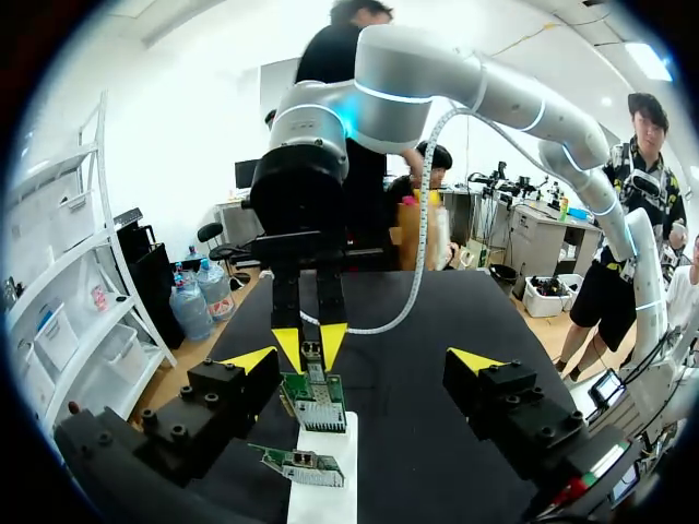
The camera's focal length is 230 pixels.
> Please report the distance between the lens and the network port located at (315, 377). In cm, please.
Around 18.2cm.
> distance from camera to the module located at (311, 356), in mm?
Around 175mm.
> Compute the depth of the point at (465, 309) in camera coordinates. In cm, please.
Around 48.7cm.
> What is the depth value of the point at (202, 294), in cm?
Around 136.0cm.
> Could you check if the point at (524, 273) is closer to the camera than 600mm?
No.
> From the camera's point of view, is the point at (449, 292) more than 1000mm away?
No.
